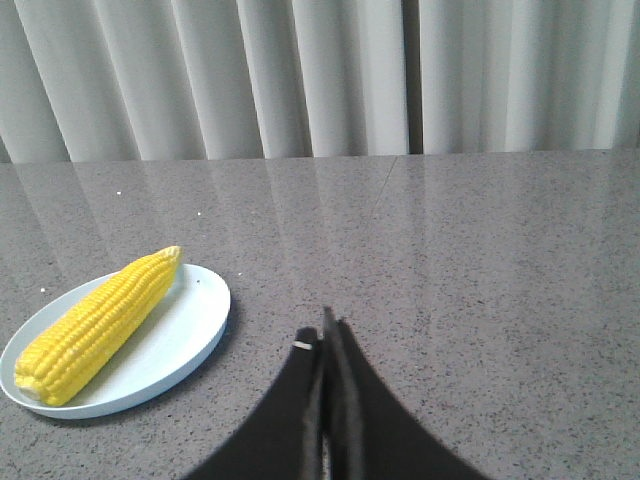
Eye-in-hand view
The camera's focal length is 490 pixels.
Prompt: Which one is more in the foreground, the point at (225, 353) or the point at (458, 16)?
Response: The point at (225, 353).

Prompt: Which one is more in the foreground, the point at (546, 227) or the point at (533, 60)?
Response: The point at (546, 227).

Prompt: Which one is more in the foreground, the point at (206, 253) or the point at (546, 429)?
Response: The point at (546, 429).

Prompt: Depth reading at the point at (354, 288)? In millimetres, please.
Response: 453mm.

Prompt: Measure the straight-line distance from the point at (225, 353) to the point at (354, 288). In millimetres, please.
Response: 130mm.

